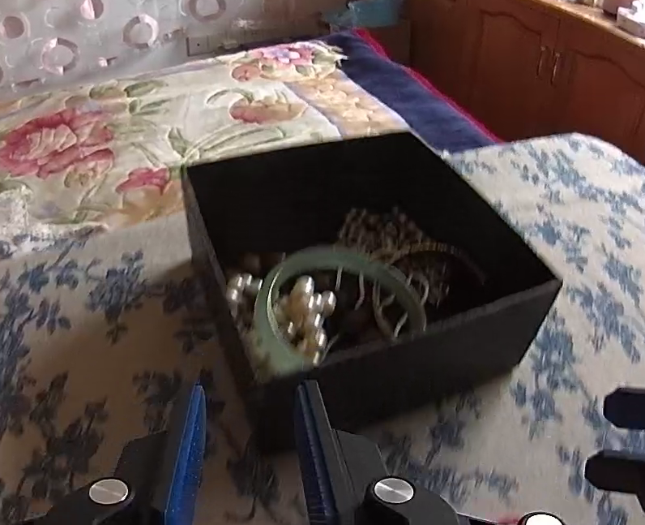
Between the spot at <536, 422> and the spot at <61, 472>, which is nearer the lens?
That would be the spot at <61, 472>.
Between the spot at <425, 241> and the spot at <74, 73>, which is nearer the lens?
That would be the spot at <425, 241>.
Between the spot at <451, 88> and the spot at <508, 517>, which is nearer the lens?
That would be the spot at <508, 517>.
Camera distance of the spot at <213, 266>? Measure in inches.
7 in or so.
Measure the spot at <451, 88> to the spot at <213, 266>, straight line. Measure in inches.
About 69 in, straight-line.
